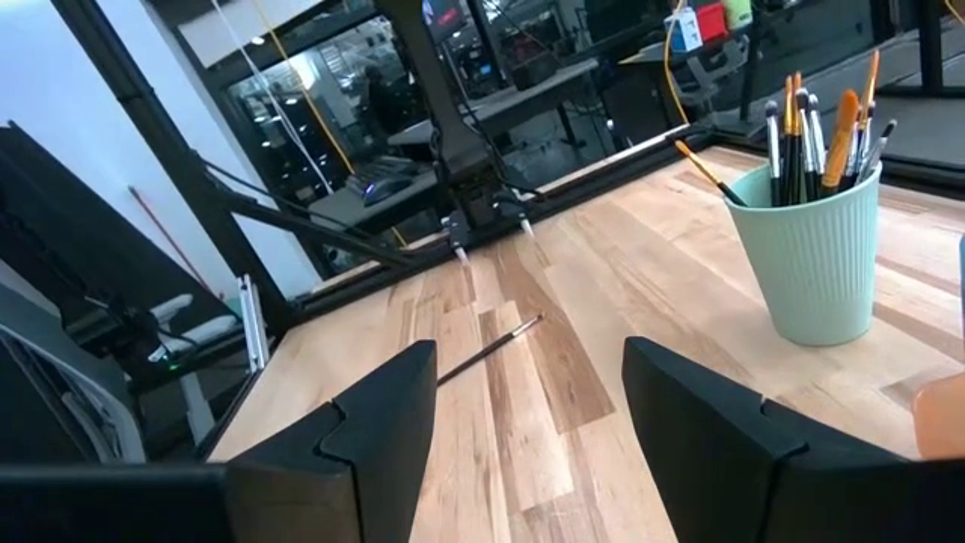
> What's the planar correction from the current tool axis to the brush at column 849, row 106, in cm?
In its own frame, the gripper should go toward the brush at column 849, row 106 by 18.2 cm right and 4.7 cm up.
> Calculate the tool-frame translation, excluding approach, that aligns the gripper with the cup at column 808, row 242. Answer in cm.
The alignment correction needed for the cup at column 808, row 242 in gripper coordinates is 16.6 cm right and 2.5 cm down.
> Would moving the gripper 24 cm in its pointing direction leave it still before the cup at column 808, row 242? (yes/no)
no
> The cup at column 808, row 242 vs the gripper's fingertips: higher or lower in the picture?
In the picture, the cup at column 808, row 242 appears higher than the gripper's fingertips.
